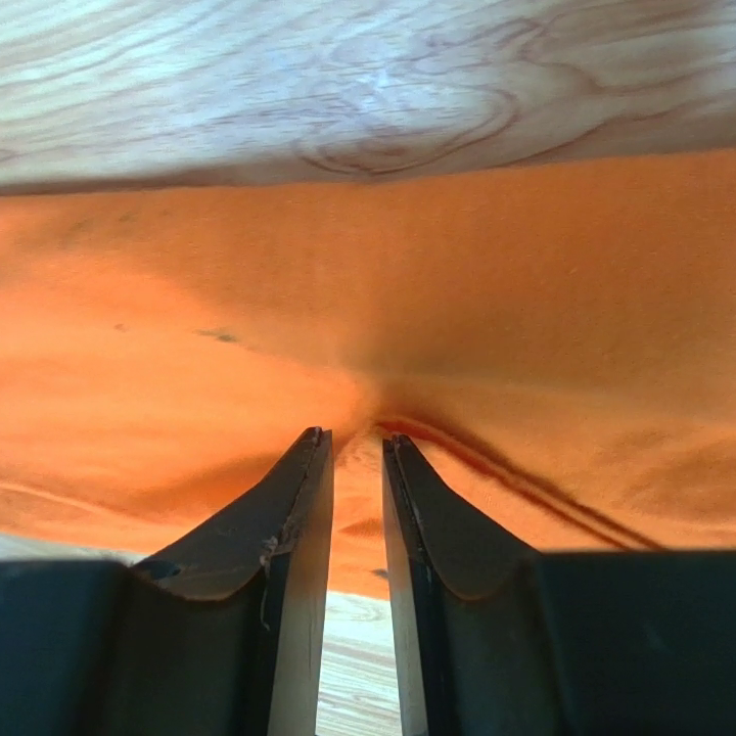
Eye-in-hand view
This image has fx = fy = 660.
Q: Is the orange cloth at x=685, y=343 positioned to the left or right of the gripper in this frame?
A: right
